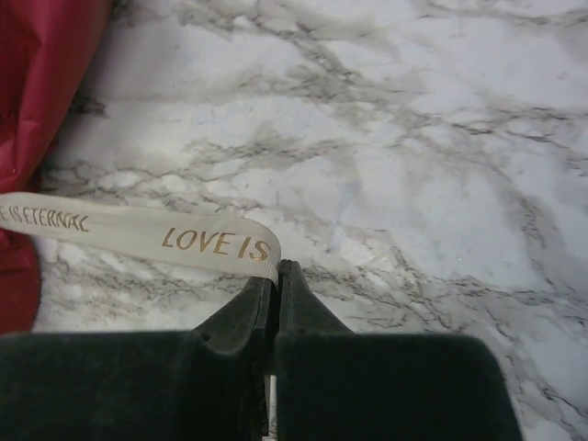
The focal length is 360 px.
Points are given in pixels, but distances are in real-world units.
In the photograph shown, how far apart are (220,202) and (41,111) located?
0.133m

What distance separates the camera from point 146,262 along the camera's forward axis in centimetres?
28.4

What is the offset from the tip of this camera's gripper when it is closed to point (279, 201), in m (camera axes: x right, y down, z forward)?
(-0.008, -0.036, 0.134)

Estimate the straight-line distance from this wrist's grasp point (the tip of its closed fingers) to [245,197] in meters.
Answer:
0.145

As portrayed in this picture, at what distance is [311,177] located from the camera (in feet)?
0.929

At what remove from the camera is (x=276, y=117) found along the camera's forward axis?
290mm

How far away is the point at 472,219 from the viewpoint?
27.2cm

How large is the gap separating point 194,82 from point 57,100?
10.2 cm

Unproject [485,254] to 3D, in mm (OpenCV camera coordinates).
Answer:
(142, 24, 269)

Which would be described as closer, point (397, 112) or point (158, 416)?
point (158, 416)

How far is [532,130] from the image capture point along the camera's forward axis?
10.86 inches

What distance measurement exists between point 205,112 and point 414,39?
18.1 cm

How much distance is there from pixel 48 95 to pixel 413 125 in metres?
0.260

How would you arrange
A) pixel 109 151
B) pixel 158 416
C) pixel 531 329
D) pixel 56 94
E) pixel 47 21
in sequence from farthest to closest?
pixel 109 151 → pixel 531 329 → pixel 56 94 → pixel 47 21 → pixel 158 416

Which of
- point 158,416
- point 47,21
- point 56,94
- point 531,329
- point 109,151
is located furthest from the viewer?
point 109,151

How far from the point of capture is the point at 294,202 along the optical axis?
28.2 centimetres

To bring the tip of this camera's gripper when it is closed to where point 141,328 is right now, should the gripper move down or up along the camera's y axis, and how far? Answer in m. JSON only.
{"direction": "down", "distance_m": 0.063}

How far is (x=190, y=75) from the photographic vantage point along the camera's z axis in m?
0.299

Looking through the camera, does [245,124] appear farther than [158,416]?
Yes

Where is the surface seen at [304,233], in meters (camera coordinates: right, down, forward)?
(0.006, 0.008, 0.279)

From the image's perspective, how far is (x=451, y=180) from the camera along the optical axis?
0.905ft

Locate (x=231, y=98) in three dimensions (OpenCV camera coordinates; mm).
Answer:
(-54, -102, 294)

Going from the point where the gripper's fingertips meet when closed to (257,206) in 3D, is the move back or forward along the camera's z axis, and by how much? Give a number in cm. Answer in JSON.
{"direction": "forward", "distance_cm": 13.4}

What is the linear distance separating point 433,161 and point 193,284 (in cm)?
20.9

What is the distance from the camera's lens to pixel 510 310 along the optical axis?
0.263 meters

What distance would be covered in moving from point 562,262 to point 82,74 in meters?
0.375
